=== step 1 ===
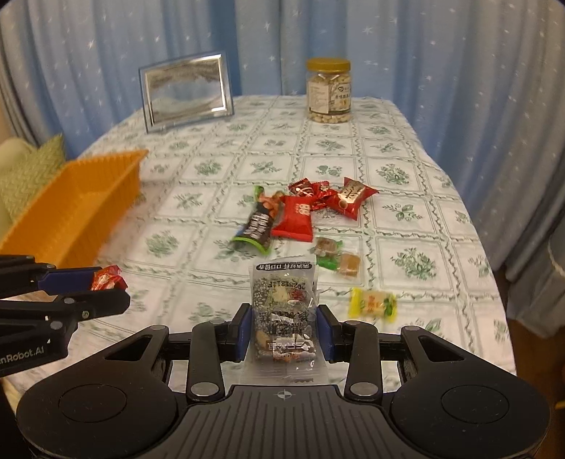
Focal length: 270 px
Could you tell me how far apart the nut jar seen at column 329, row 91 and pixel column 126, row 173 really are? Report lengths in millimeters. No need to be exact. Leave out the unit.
417

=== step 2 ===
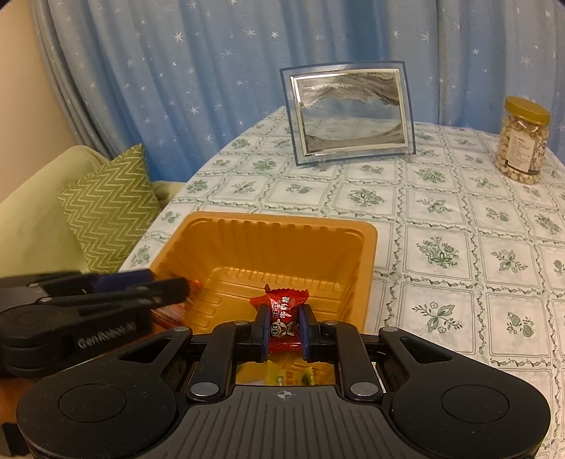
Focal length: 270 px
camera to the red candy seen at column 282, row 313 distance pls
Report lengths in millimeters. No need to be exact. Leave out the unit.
131

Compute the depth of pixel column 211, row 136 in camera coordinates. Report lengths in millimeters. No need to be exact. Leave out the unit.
884

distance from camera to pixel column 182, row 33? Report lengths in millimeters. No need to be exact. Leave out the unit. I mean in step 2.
626

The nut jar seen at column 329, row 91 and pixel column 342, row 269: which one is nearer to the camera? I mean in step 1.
pixel column 342, row 269

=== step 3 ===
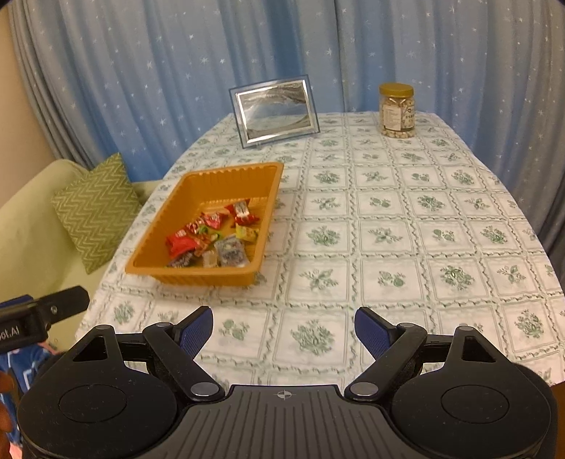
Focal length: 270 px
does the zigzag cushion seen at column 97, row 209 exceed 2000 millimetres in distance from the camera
Nope.

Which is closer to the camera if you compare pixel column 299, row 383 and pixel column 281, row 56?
pixel column 299, row 383

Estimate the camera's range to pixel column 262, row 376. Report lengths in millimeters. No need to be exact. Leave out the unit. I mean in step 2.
206

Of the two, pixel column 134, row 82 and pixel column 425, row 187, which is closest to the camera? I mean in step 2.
pixel column 425, row 187

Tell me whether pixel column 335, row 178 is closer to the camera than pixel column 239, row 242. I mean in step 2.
Nope.

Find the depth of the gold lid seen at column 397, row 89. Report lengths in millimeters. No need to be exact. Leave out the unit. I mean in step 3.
597

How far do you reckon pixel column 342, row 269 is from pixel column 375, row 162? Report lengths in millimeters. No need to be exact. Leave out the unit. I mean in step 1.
234

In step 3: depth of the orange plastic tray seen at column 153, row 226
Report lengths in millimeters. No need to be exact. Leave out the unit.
425

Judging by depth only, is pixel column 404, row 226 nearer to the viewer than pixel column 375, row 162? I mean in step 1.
Yep.

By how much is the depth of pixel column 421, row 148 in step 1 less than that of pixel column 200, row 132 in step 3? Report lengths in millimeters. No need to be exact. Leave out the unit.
608

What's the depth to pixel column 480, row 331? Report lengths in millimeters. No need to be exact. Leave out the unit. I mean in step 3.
255

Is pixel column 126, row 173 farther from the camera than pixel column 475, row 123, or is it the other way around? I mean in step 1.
pixel column 475, row 123

